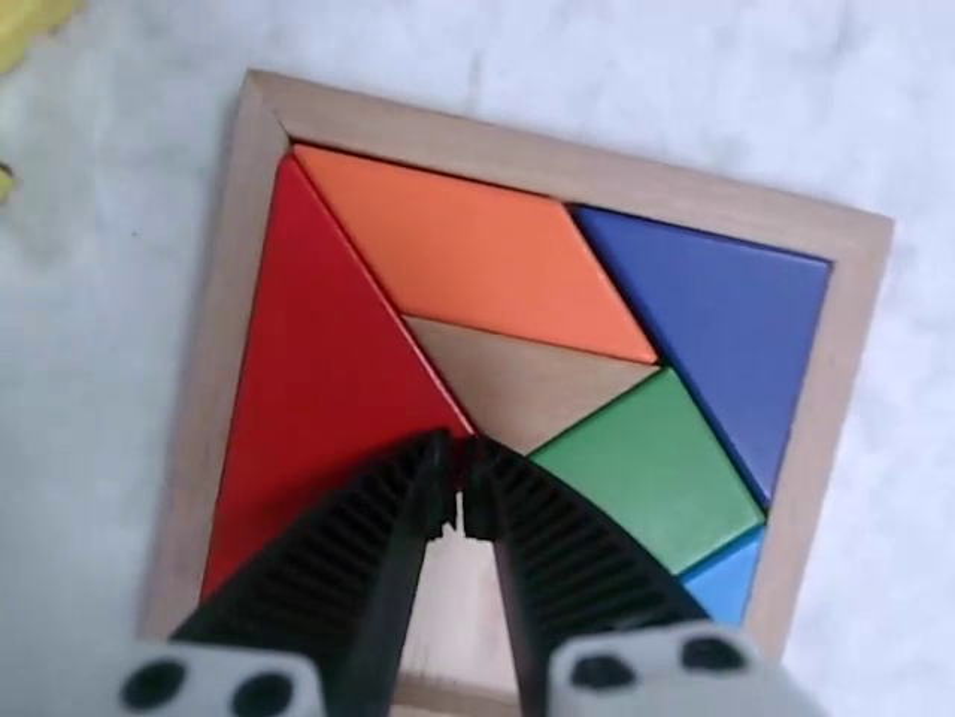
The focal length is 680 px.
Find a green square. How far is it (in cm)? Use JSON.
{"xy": [649, 471], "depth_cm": 12.6}
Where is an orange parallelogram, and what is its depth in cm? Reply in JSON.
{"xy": [470, 254], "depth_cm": 12.1}
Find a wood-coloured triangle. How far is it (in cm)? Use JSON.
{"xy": [524, 380], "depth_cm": 12.4}
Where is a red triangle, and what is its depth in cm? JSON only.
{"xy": [321, 368], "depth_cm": 12.4}
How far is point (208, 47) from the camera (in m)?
0.125
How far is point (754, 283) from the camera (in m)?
0.122
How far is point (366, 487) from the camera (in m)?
0.109
